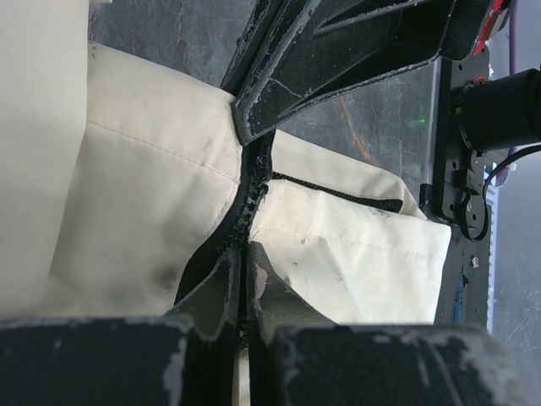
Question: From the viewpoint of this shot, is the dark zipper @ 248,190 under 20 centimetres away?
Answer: yes

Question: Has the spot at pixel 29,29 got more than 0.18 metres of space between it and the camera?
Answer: no

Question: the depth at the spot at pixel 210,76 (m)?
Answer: 0.212 metres or so.

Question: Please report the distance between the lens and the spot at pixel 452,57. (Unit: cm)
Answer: Somewhere near 13.3 centimetres.

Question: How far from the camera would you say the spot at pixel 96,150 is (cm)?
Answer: It's about 10.0 centimetres away.

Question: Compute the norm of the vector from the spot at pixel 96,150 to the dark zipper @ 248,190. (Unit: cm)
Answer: The distance is about 4.8 centimetres.

